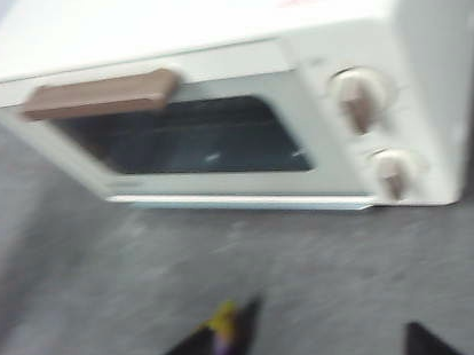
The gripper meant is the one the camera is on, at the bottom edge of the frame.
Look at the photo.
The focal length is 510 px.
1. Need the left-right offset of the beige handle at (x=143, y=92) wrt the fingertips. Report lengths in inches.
4.0 inches to the left
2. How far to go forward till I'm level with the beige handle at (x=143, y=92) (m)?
0.216 metres
